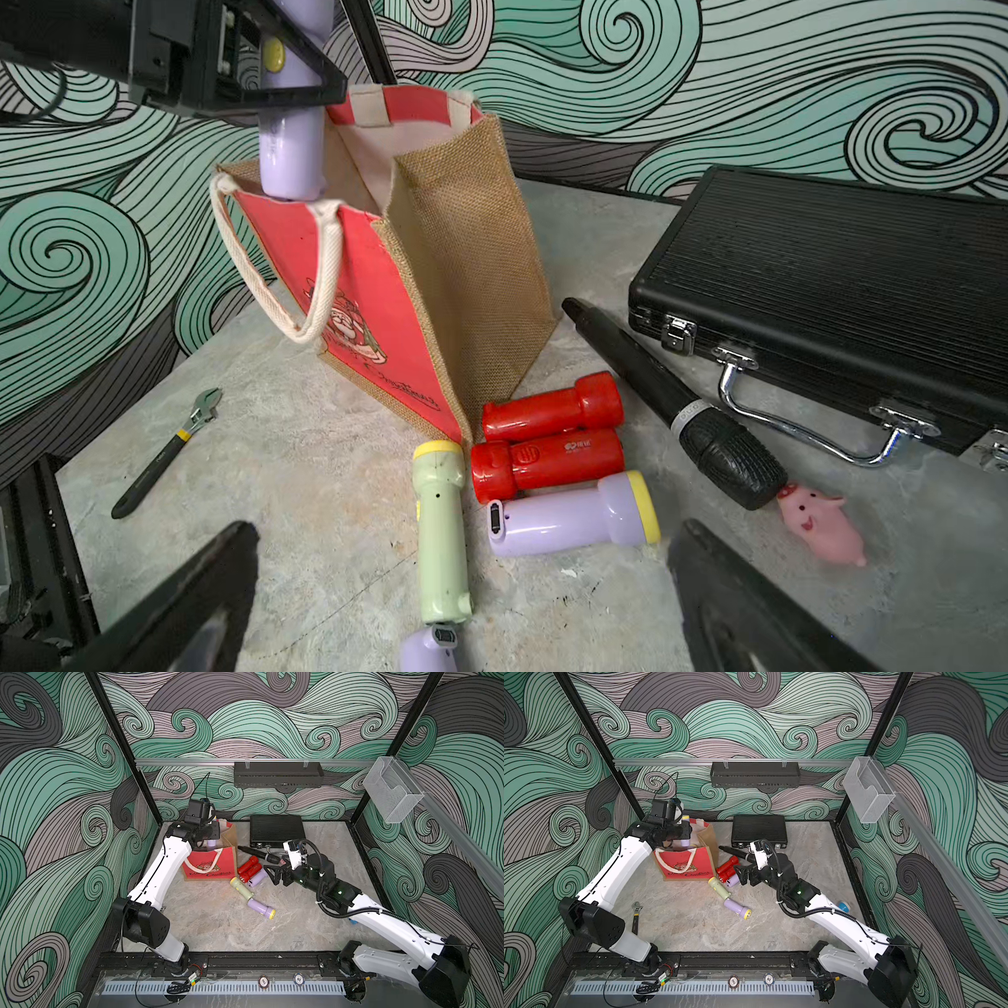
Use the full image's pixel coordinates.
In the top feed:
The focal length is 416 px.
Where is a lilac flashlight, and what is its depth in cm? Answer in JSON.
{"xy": [294, 152], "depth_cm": 26.4}
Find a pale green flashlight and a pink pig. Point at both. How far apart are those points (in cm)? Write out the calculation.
Pale green flashlight: pixel (439, 530), depth ≈ 33.1 cm
Pink pig: pixel (818, 518), depth ≈ 26.8 cm
Offset across the image ≈ 24.9 cm
Depth offset = 33.1 − 26.8 = 6.3 cm
Distance = √(offset across the image² + depth offset²) = √(24.9² + 6.3²) = 25.7 cm
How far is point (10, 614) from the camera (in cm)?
39.6
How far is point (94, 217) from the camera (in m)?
0.522
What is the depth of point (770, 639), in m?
0.066
